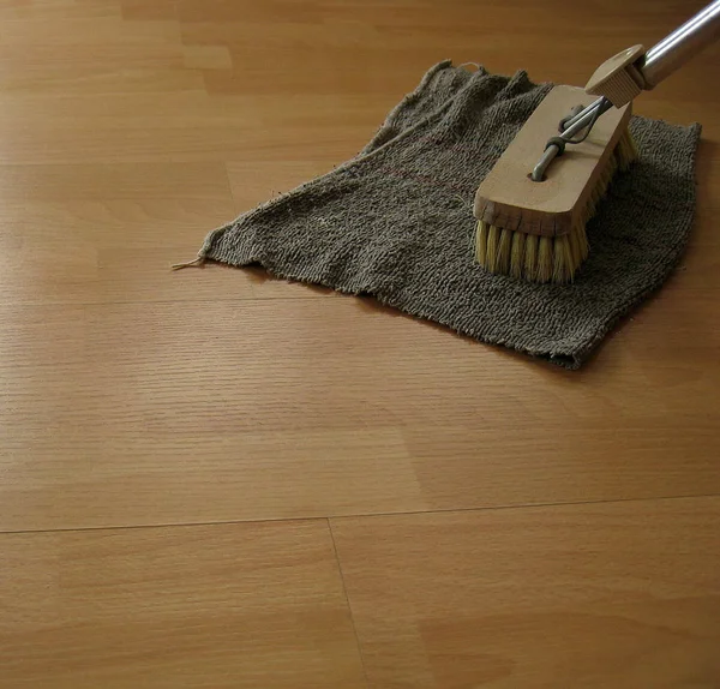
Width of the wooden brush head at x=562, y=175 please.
6.7 cm
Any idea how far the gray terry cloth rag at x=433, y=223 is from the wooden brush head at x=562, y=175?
10.5 cm
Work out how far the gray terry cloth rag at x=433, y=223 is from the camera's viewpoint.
121.7 cm
